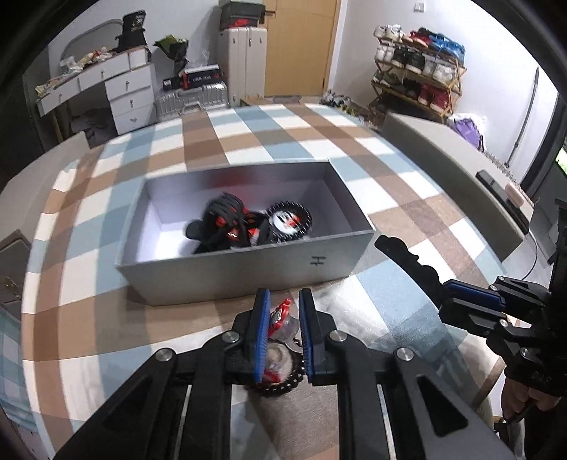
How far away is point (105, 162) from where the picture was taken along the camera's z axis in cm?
29.8

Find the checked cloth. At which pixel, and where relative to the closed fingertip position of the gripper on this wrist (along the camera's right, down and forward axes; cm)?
[301, 138], offset (3.3, -22.1, 23.2)

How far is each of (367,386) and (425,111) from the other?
1670mm

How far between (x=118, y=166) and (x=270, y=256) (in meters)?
0.35

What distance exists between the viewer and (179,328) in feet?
0.50

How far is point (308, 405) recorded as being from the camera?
0.12m

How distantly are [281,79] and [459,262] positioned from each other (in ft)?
7.51

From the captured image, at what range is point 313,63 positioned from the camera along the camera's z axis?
5.588ft

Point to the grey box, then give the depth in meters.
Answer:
(248, 272), 0.147 meters

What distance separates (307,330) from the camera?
0.09m

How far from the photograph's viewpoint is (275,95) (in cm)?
188.9

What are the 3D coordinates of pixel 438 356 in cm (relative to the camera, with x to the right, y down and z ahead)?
(14.5, 10.7, 14.5)

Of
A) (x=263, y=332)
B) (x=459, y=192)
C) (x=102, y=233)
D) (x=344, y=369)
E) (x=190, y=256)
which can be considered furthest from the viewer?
(x=459, y=192)

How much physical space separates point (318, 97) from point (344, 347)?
2599 millimetres

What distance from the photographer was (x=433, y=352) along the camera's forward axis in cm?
14.8

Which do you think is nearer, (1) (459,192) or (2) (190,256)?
(2) (190,256)

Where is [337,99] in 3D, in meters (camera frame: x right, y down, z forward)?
(0.509, -1.346, 1.694)

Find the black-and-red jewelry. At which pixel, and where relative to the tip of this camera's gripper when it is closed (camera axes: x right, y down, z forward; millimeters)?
[230,223], offset (-39, -48, 28)

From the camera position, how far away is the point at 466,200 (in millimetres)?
302

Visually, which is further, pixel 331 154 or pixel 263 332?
pixel 331 154
